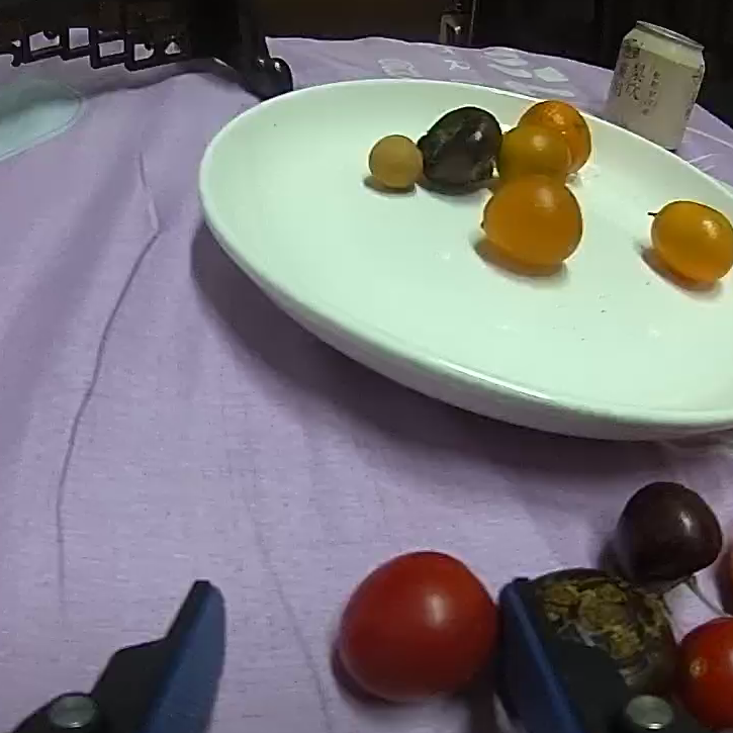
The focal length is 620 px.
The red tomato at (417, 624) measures 32 millimetres across.
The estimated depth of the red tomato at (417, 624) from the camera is 112 millimetres.
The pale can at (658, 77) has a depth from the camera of 347 millimetres.
